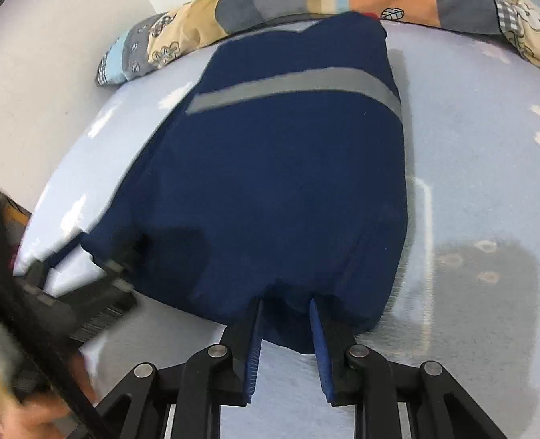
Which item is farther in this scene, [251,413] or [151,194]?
[151,194]

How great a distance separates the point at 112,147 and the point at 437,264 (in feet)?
1.775

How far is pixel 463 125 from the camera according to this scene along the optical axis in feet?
0.546

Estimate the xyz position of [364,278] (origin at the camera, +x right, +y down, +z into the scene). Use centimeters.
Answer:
(4.9, 3.0, 11.7)

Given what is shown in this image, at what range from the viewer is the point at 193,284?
155 millimetres

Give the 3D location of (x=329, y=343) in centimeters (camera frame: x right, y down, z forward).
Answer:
(2.2, 4.5, 7.9)

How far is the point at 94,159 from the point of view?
1.425 ft

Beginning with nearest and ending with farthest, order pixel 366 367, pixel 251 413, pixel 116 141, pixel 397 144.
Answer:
pixel 366 367, pixel 251 413, pixel 397 144, pixel 116 141

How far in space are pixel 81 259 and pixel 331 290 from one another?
0.341m

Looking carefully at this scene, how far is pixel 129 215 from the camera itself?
0.629ft

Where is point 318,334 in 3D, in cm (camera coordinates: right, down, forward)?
(1.9, 4.5, 8.9)

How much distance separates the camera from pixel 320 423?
0.342 feet

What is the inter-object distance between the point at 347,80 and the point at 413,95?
109 millimetres

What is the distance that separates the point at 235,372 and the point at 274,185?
0.106 metres

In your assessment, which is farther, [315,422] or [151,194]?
[151,194]

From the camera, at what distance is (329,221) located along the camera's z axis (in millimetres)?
126

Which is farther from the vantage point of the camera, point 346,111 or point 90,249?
point 90,249

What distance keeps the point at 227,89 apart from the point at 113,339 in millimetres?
264

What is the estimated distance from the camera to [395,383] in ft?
0.193

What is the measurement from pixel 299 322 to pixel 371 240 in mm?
58

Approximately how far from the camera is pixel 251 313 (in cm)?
10.1

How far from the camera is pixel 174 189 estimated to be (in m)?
0.184

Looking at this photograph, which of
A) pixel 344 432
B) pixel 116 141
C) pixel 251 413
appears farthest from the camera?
pixel 116 141
